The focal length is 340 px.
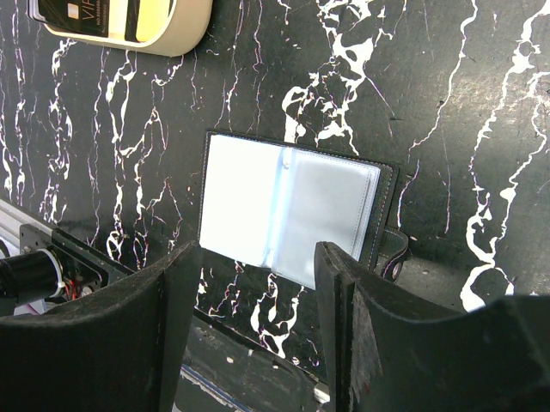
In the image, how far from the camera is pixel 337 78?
0.743ft

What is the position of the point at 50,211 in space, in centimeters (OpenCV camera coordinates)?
(-30.1, 0.3, 44.7)

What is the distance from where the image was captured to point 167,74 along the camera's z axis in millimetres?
304

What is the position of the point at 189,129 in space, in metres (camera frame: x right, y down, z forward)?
(-0.077, -0.071, 0.300)

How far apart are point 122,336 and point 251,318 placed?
0.782 feet

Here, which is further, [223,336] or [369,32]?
[223,336]

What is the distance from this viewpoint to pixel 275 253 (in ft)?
0.867

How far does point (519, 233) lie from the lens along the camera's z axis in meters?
0.187

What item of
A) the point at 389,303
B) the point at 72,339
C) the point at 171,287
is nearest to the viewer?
the point at 72,339

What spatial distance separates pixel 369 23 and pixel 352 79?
0.113 ft

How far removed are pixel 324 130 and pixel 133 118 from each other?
0.205 metres

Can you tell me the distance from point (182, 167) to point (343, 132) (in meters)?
0.155

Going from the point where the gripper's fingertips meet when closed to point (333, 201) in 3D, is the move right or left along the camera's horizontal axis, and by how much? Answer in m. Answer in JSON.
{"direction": "right", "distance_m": 0.049}

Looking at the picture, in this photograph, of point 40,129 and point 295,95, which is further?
point 40,129

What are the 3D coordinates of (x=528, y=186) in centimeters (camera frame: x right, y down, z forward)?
(13.7, -1.2, 18.2)

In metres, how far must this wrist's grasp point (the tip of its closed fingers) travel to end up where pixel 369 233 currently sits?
0.106

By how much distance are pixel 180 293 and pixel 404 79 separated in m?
0.180

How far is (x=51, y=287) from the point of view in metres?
0.418

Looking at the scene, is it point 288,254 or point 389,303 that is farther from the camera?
point 288,254

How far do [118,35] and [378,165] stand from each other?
0.907 feet

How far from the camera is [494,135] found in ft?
0.611

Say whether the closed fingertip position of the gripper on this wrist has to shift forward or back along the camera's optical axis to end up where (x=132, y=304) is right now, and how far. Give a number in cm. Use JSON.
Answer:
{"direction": "back", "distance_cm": 7.3}

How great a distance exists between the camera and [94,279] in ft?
1.326

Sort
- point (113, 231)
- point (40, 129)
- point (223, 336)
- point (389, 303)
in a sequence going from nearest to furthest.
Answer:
point (389, 303), point (223, 336), point (113, 231), point (40, 129)

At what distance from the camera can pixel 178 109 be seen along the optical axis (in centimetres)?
30.4

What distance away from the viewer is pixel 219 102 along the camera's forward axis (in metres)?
0.279

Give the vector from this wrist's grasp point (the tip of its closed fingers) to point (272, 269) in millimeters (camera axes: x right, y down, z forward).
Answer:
(6, 31, 119)
